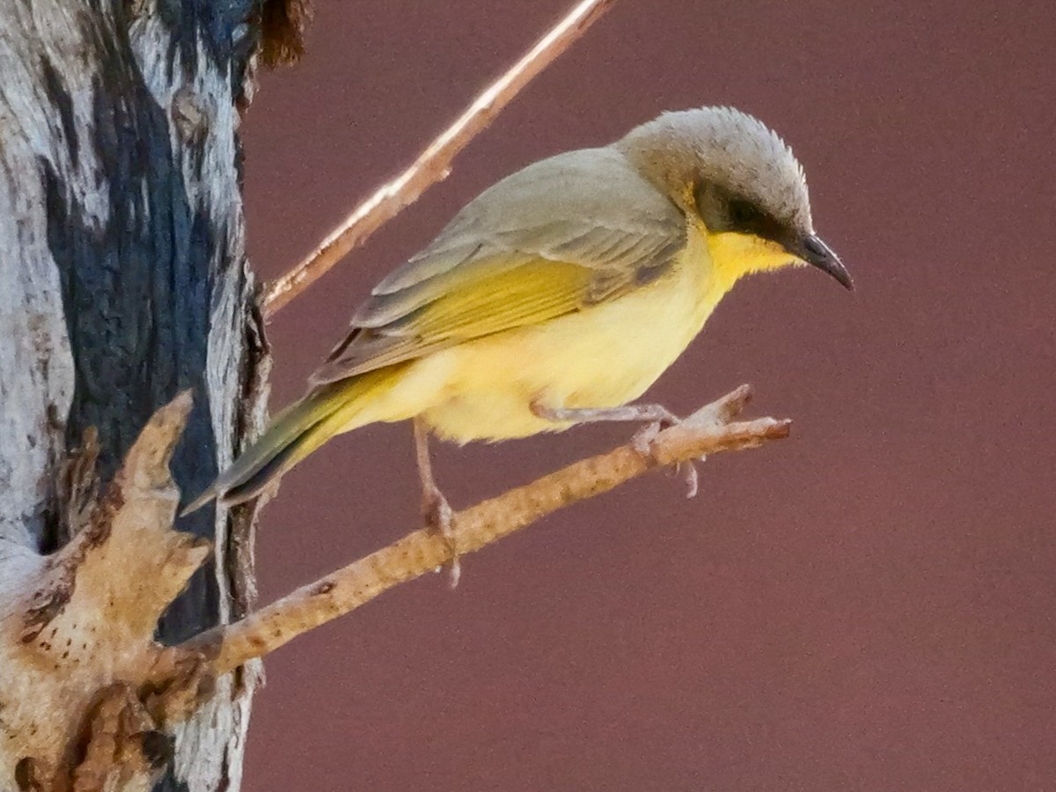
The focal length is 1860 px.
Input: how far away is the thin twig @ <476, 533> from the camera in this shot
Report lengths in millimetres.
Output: Approximately 372 mm.
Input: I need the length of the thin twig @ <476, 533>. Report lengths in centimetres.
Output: That's around 13.1 cm.
